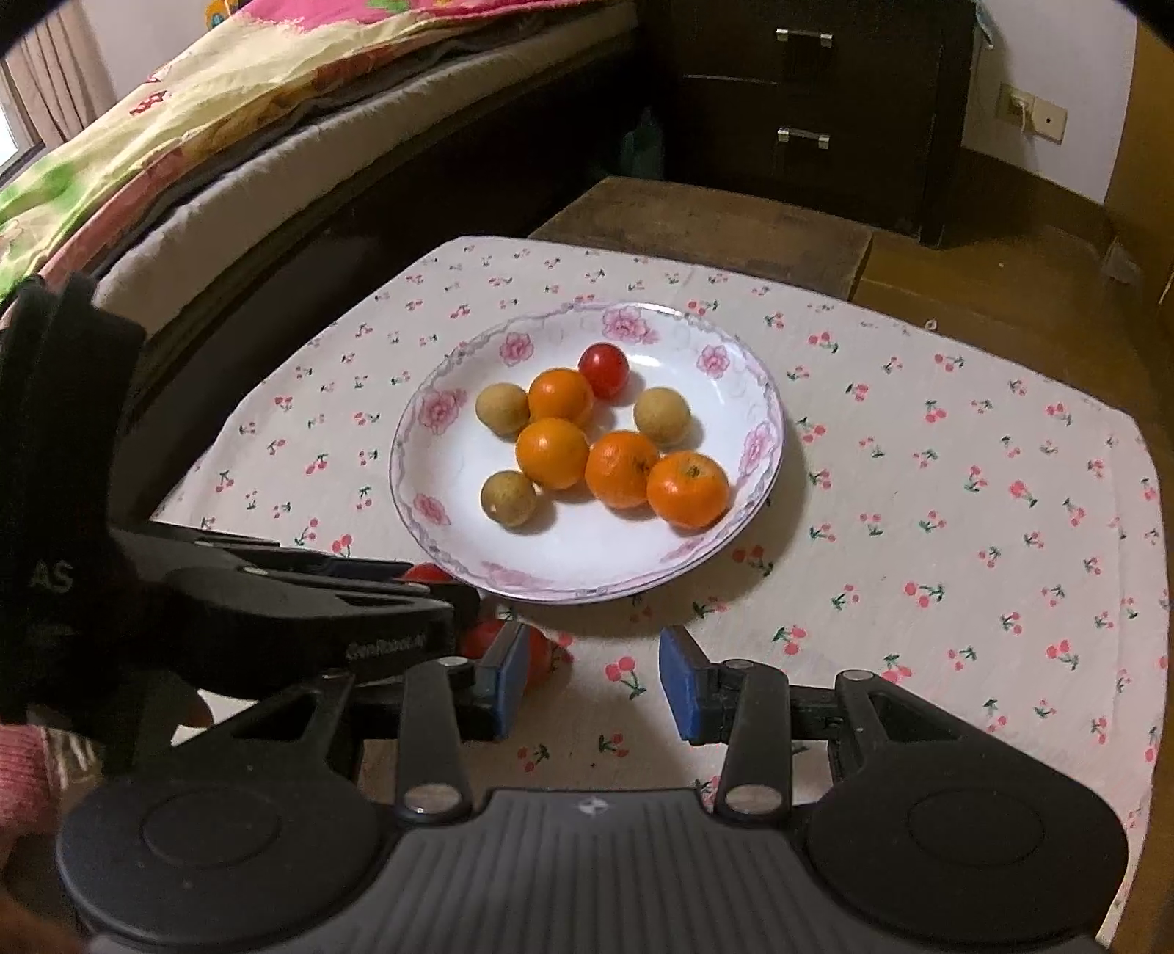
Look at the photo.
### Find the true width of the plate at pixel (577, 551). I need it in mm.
179 mm.

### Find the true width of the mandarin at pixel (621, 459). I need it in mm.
27 mm.

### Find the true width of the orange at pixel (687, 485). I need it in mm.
33 mm.

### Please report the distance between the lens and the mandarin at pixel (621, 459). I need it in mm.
229 mm.

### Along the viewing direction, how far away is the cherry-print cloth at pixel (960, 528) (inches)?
8.6 in.

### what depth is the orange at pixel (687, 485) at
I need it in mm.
213 mm.

